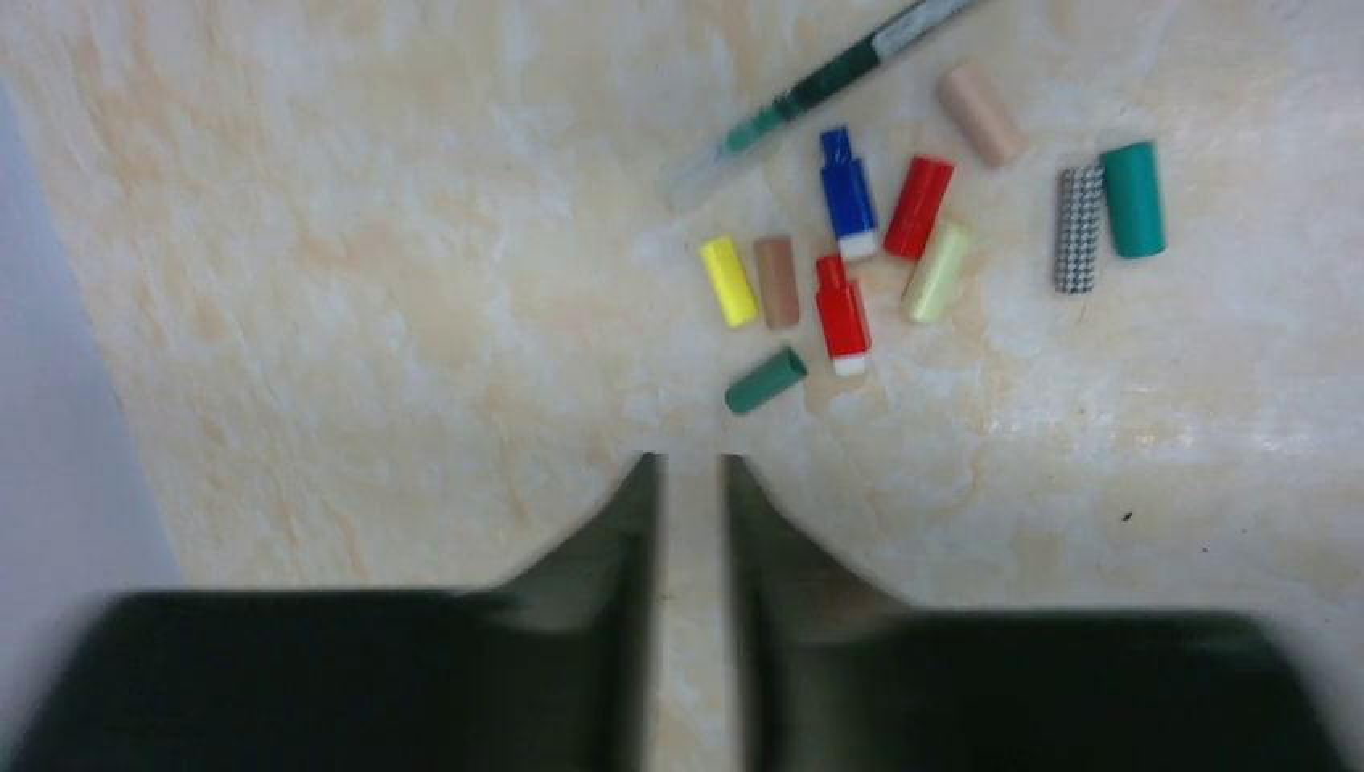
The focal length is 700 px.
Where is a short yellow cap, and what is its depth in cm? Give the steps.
Position in the image: (723, 261)
Opposite edges: (713, 240), (746, 324)
Size in the image = √((746 − 713)² + (324 − 240)²) = 90 px
True size ≈ 3.1 cm
Depth = focal length × true size ÷ size in the image = 700 × 3.1 ÷ 90 = 24.1 cm
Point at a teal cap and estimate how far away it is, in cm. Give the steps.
Position in the image: (1129, 161)
Opposite edges: (1127, 147), (1143, 256)
Size in the image = √((1143 − 1127)² + (256 − 147)²) = 110 px
True size ≈ 3.0 cm
Depth = focal length × true size ÷ size in the image = 700 × 3.0 ÷ 110 = 19.1 cm
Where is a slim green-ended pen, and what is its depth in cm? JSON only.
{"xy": [694, 180], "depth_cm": 24.4}
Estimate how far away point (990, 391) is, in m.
0.228
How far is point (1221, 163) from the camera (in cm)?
18.5
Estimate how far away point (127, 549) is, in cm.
47.3
